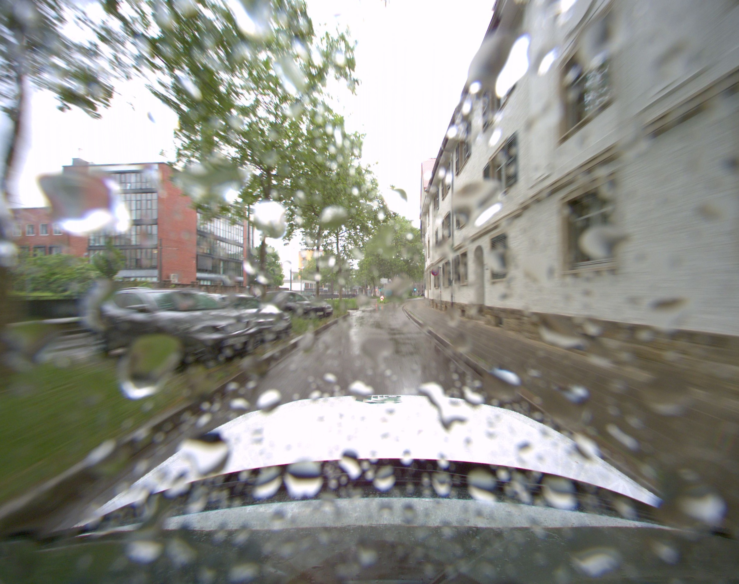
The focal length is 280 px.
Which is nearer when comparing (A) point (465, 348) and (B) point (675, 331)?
(B) point (675, 331)

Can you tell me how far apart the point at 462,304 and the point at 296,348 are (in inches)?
378

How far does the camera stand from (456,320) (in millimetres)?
12278

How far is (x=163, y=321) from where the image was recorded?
495cm

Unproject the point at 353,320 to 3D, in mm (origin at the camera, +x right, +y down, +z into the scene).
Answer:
(-1081, 1539, 14508)

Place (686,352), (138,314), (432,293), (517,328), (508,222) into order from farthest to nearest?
(432,293), (508,222), (517,328), (138,314), (686,352)

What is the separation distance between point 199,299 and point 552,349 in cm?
729

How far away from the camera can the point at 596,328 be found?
5227 millimetres

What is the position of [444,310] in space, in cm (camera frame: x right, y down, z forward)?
(469, 132, 1855)

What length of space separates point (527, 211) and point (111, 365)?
9.45 metres

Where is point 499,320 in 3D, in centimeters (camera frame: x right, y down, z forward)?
(456, 111, 1014)

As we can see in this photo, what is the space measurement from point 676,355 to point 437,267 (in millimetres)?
16052

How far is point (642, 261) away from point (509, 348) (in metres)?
2.84

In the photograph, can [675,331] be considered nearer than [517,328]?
Yes

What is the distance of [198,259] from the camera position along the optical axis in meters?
40.9

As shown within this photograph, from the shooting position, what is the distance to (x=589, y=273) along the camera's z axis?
5486 mm

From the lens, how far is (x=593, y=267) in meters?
5.30

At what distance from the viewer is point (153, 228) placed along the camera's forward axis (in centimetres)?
3862

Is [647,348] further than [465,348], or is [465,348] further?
[465,348]

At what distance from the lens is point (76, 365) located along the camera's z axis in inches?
152

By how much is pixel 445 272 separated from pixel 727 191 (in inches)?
609

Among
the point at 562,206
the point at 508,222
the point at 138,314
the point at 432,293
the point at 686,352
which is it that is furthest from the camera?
the point at 432,293

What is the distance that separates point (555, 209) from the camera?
6.46 m
